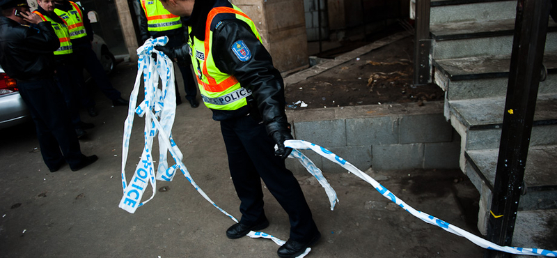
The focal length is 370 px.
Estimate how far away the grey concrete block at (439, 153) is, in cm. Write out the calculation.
Opposite edges: (423, 155), (459, 155)
Actual size ≈ 35.7 cm
Size in pixels = 459 − 423 = 36 px
Depth = focal length × actual size ÷ size in pixels = 370 × 35.7 ÷ 36 = 366.9 cm
